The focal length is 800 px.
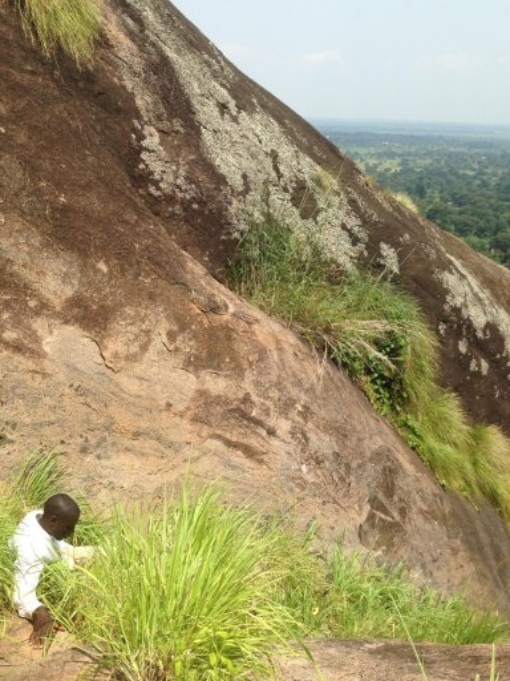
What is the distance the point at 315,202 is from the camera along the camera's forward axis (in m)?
7.18

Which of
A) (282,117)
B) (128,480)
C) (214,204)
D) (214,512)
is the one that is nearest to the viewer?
(214,512)

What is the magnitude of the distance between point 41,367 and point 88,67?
2.29m

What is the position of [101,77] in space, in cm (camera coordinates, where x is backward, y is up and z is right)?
(-570, 186, -109)

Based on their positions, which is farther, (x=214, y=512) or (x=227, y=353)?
(x=227, y=353)

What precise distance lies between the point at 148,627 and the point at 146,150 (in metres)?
3.92

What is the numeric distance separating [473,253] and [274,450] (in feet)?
17.9

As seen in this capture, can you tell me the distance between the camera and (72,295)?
4.79 m

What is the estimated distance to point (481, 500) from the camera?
7.28 meters

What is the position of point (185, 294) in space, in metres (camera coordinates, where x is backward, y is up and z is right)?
(-5.20, 0.30, -0.45)

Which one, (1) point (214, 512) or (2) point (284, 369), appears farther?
(2) point (284, 369)

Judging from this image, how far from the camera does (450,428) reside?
7348 millimetres

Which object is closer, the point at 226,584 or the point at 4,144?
the point at 226,584

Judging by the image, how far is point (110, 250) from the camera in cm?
501

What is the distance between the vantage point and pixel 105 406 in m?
4.76

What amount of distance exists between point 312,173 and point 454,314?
2.04 metres

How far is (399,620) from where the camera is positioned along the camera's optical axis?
460 cm

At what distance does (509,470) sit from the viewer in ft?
25.9

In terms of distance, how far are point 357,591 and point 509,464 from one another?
12.2 feet

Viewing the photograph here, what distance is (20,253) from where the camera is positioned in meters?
4.70

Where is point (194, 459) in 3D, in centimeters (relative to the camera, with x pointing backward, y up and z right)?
(-496, -74, -38)

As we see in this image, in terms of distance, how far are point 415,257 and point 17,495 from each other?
4848 millimetres

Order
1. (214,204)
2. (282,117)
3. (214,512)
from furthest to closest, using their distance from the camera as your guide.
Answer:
(282,117) → (214,204) → (214,512)
